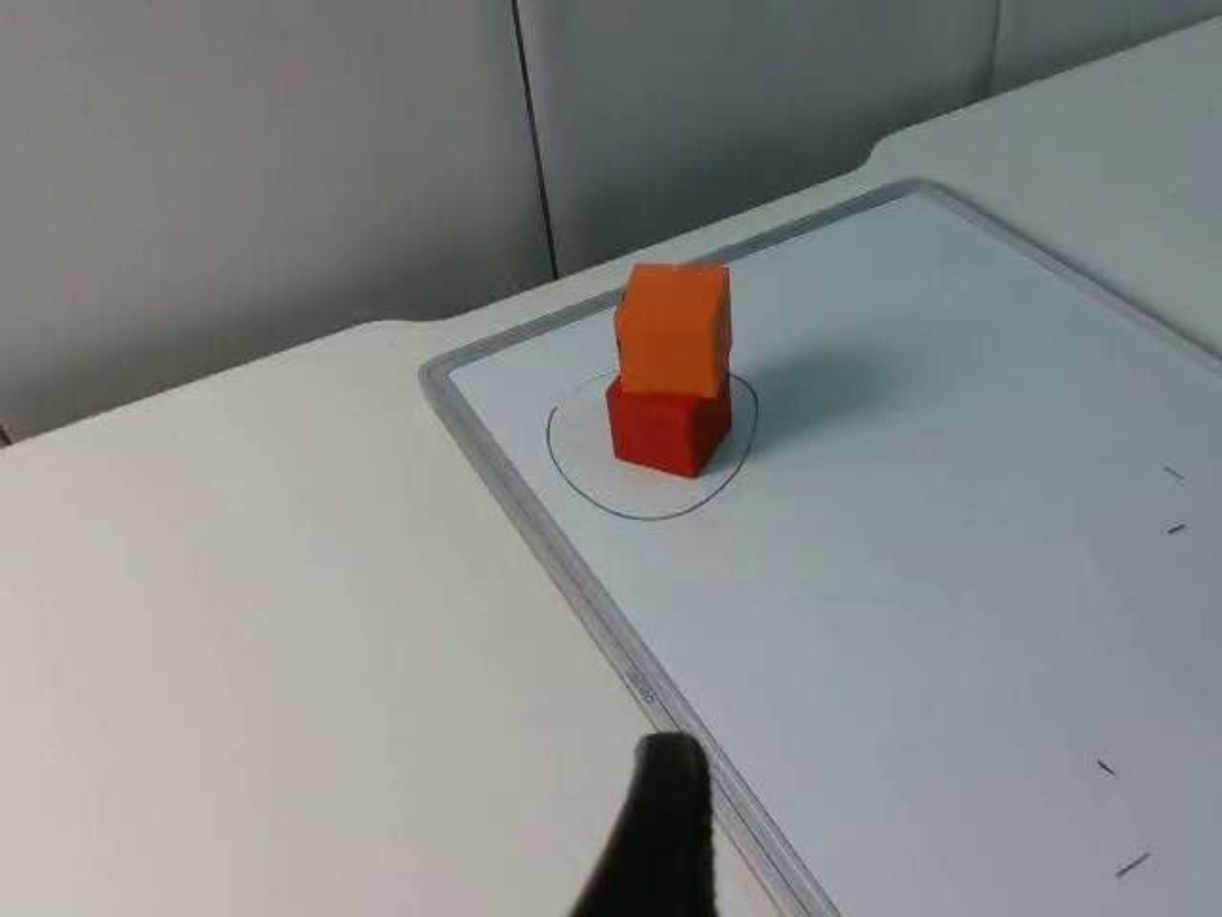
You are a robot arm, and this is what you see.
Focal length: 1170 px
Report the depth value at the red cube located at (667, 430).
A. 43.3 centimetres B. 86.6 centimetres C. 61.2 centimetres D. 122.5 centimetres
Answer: C
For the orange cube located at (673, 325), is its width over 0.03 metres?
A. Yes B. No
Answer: A
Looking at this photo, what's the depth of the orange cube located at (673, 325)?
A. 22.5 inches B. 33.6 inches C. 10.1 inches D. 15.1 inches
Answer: A
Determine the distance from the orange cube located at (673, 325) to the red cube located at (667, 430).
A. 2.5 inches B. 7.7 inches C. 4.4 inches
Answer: A
